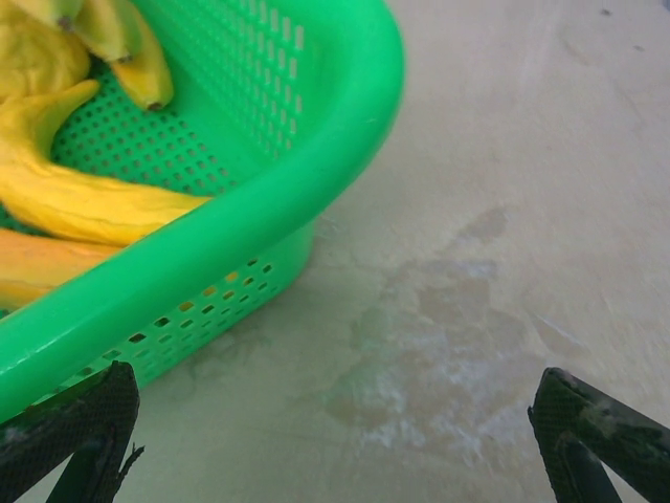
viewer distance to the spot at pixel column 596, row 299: 16.3 centimetres
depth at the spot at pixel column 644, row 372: 14.7 centimetres
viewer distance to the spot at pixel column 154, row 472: 14.3 centimetres
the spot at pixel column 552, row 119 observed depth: 21.6 centimetres
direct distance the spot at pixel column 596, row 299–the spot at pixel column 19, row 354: 18.3 centimetres
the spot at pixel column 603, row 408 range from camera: 7.1 centimetres
